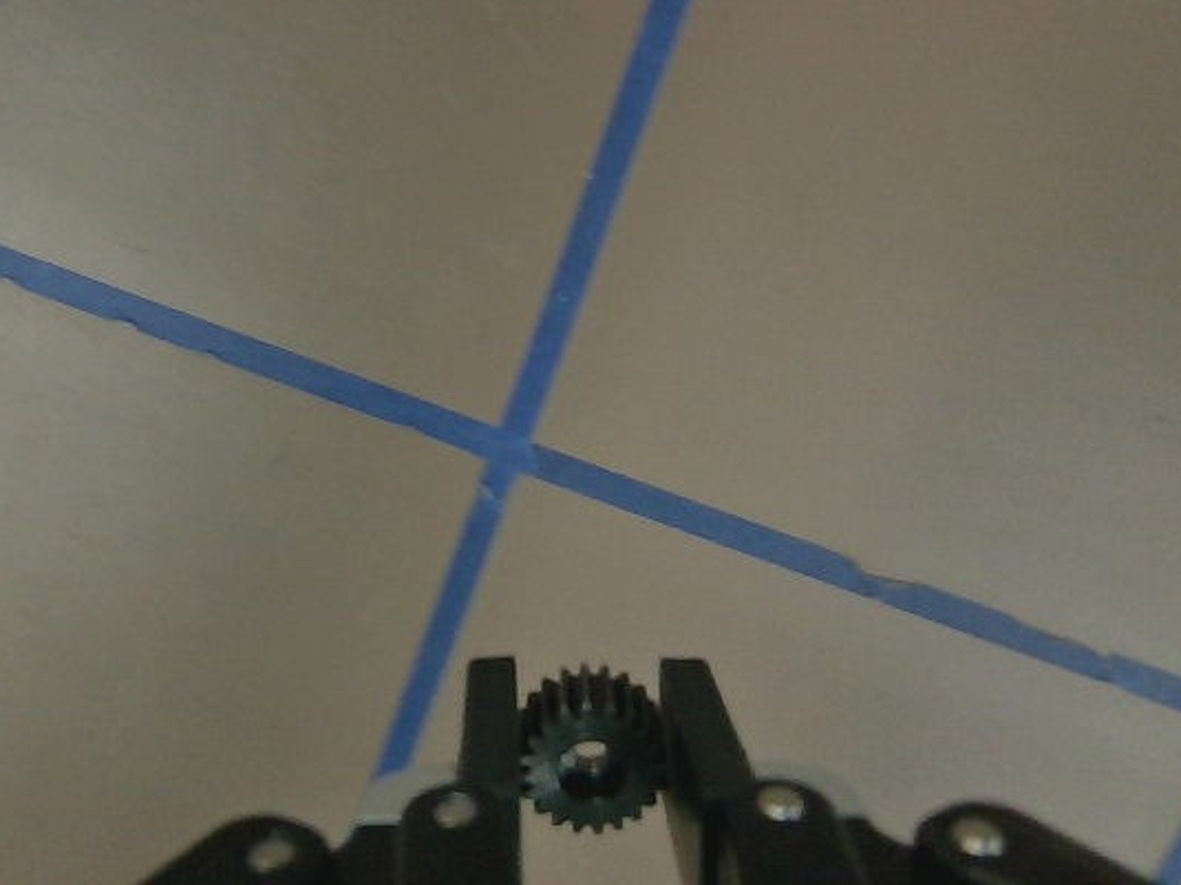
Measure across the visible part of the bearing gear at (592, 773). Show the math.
Physical size ~ 2.1 cm
Opposite edges: (592, 674), (592, 828)
Apparent size = 828 - 674 = 154 px
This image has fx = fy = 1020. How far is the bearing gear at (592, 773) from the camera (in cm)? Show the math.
Depth = focal length * physical size / apparent size = 1020 * 2.1 / 154 = 13.9 cm
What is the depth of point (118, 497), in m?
0.307
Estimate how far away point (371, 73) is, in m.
0.277
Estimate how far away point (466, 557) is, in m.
0.305
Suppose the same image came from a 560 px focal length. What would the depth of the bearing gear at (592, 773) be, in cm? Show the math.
Depth = focal length * physical size / apparent size = 560 * 2.1 / 154 = 7.6 cm
